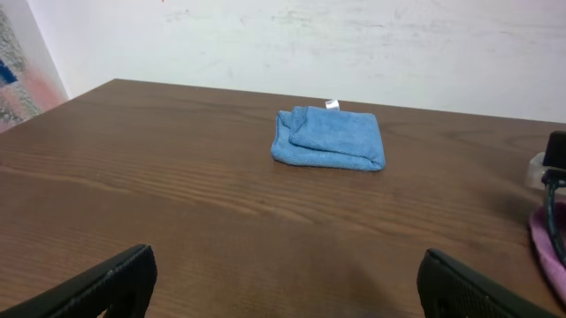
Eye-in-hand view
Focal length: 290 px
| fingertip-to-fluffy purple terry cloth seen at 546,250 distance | 326 millimetres. |
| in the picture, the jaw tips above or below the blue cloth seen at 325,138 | Below. |
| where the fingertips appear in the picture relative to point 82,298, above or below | Above. |
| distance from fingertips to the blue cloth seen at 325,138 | 334 millimetres. |
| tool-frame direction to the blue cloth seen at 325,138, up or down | Down. |
